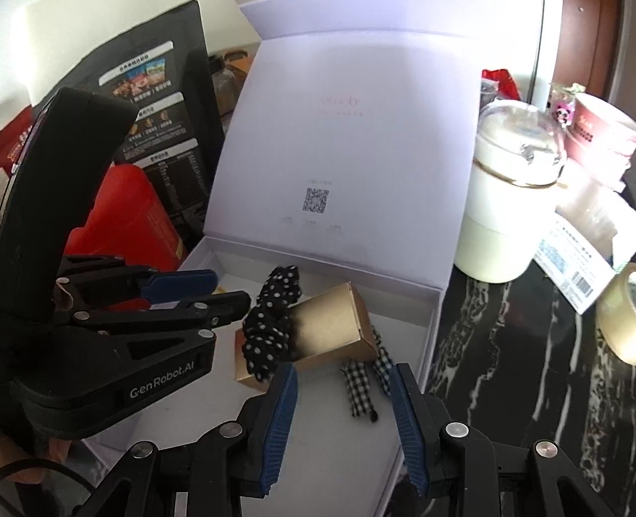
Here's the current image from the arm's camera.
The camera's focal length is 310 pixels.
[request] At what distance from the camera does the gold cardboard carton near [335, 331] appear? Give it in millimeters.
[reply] 187 mm.
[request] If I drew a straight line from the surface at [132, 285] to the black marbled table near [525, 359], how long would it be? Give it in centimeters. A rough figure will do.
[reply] 30 cm.
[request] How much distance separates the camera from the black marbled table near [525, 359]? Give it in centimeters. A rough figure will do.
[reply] 21 cm.
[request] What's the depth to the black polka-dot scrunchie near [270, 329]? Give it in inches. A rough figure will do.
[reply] 7 in.
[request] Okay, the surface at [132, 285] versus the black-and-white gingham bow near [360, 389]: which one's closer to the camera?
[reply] The surface at [132, 285].
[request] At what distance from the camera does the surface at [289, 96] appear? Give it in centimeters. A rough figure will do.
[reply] 25 cm.
